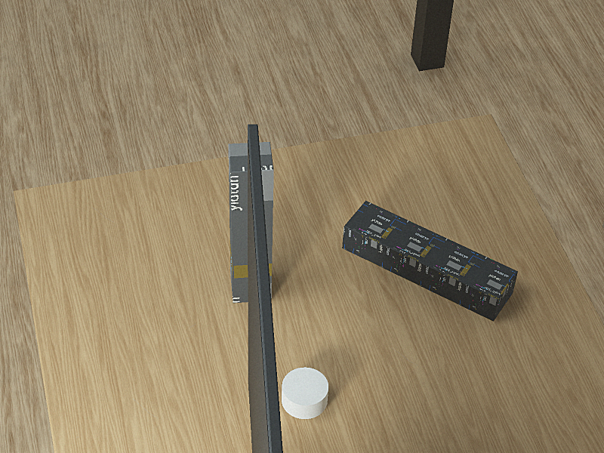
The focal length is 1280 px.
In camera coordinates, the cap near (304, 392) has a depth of 1.33 metres.
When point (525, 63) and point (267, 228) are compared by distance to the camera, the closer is point (267, 228).
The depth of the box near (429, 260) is 1.44 metres.
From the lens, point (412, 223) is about 1.48 metres away.
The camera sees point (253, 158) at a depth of 0.99 metres.
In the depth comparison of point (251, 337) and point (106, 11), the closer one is point (251, 337).
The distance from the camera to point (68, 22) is 3.11 metres.
